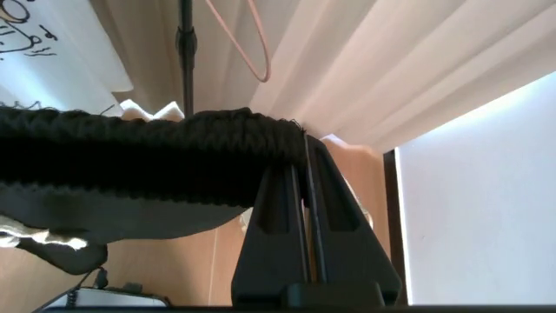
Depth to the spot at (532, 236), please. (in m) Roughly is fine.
0.82 metres.
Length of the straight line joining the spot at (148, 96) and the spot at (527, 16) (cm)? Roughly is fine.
113 centimetres.
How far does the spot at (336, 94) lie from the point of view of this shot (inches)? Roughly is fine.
38 inches.
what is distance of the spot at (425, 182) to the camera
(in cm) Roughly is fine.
123 centimetres.
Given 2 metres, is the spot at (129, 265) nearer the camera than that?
Yep.
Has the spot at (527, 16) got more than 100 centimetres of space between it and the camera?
Nope.
